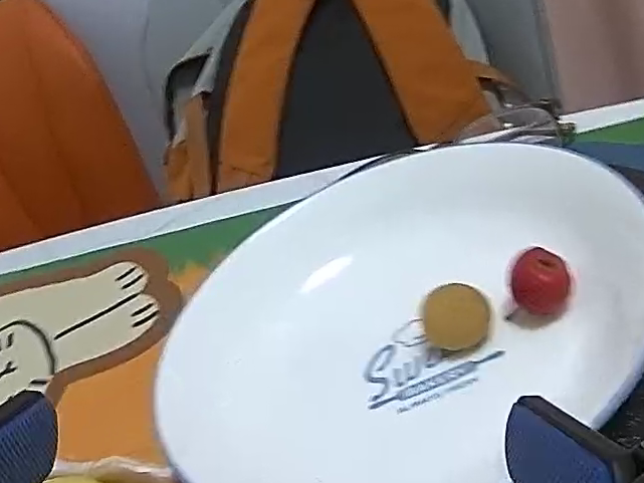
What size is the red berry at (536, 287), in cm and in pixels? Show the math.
Real size: about 2.4 cm
Endpoints: (525, 310), (554, 254)
Size in the image = sqrt((554 - 525)^2 + (310 - 254)^2) = 63 px
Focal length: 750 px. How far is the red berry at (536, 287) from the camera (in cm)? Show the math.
Depth = focal length * real size / size in the image = 750 * 2.4 / 63 = 28.6 cm
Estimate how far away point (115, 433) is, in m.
0.354
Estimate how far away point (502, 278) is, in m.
0.307
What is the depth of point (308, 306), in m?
0.345
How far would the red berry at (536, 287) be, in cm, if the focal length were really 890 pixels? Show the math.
Depth = focal length * real size / size in the image = 890 * 2.4 / 63 = 33.9 cm
